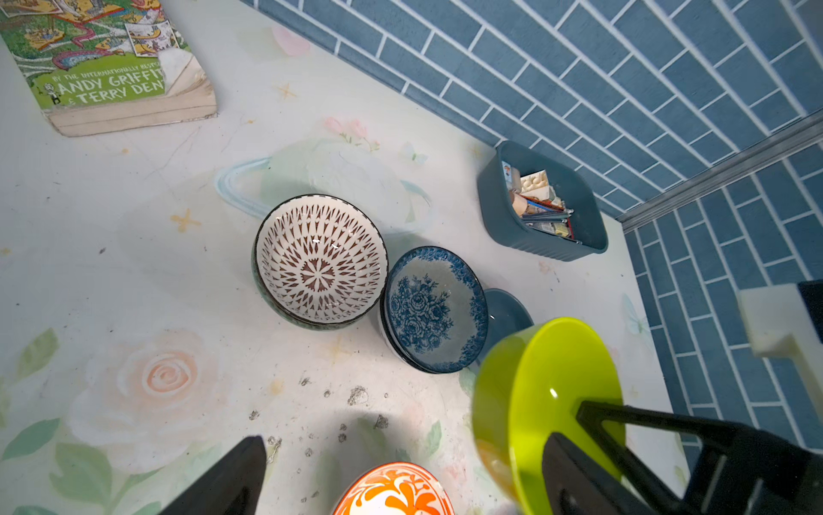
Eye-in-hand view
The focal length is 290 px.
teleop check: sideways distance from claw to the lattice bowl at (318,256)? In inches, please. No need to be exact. 3 inches left
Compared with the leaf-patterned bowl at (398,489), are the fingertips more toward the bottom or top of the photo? top
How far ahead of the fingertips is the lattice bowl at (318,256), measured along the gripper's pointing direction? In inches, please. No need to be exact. approx. 8 inches
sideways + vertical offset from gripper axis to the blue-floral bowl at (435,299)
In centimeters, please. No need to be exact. 4 centimeters right, 9 centimeters down
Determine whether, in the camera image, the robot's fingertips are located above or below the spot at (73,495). above
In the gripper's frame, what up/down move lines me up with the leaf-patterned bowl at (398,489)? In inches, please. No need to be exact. 7 inches down
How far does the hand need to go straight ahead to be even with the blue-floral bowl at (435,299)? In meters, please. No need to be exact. approx. 0.23 meters
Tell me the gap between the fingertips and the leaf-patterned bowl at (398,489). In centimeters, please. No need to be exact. approx. 21 centimeters
